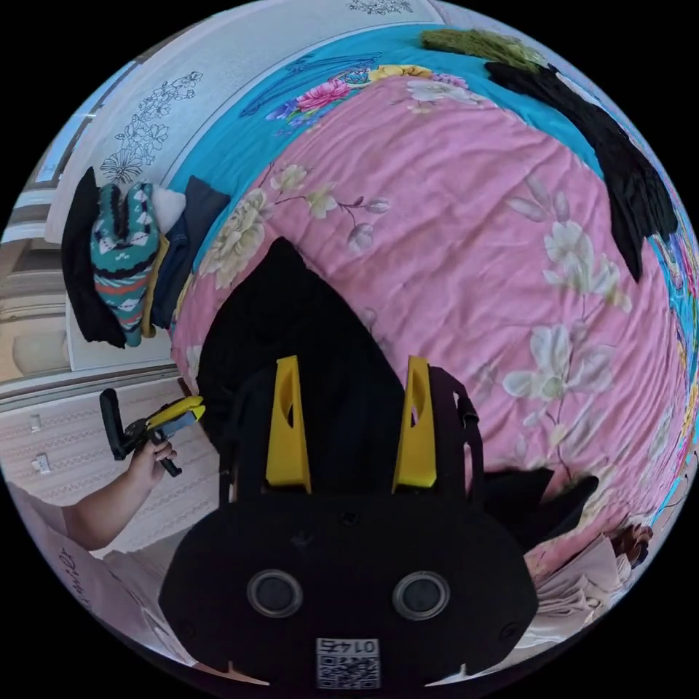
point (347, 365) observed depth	203mm.
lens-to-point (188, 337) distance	308mm.
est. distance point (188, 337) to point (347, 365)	317mm.
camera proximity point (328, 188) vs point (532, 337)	Point (532, 337).
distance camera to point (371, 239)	189mm.
